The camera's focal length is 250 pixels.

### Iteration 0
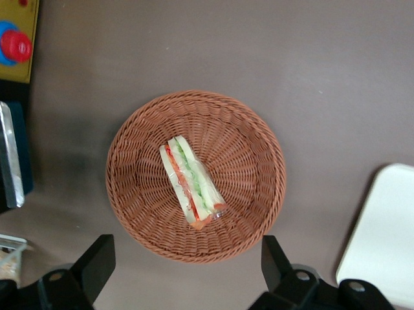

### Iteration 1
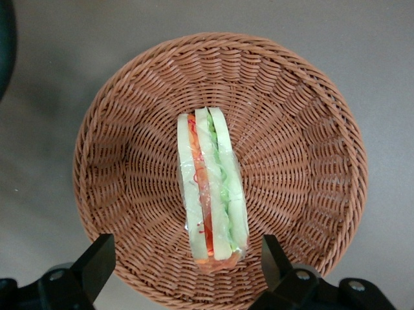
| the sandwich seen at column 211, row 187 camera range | 8.1 inches. |
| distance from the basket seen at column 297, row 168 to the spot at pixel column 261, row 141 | 2.0 inches. |
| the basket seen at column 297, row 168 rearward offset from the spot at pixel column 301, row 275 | 6.9 inches. |
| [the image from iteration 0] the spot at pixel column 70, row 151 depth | 18.1 inches. |
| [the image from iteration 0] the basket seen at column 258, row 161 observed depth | 17.0 inches. |
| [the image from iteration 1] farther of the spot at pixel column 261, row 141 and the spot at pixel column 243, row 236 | The spot at pixel column 261, row 141. |
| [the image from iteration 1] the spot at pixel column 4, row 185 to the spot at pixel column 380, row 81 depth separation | 2.0 inches. |
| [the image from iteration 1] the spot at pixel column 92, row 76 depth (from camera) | 11.5 inches. |
